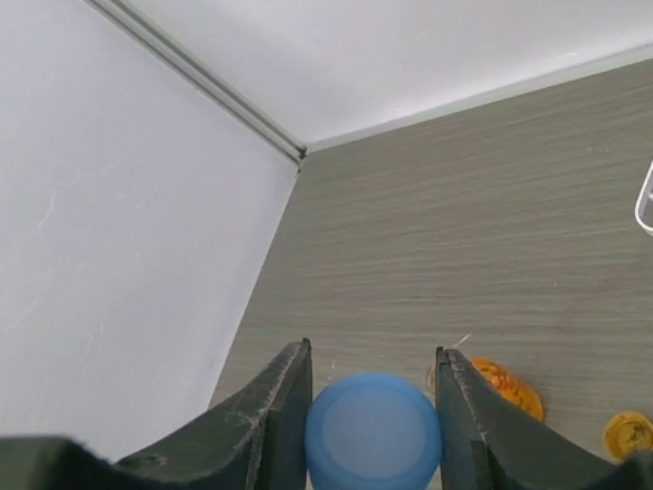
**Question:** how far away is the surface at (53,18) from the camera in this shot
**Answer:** Depth: 85.2 centimeters.

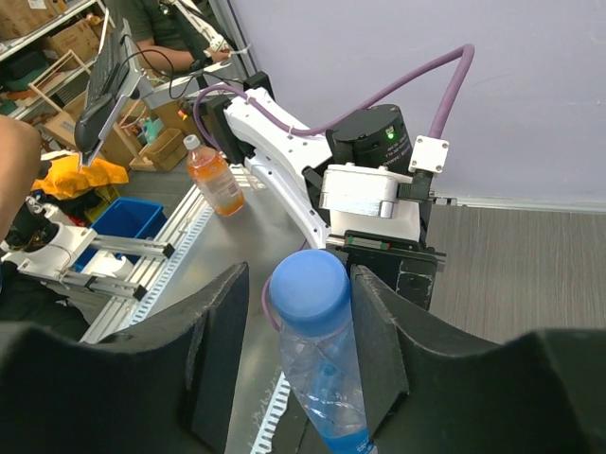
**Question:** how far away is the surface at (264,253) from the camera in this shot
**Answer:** Depth: 79.2 centimeters.

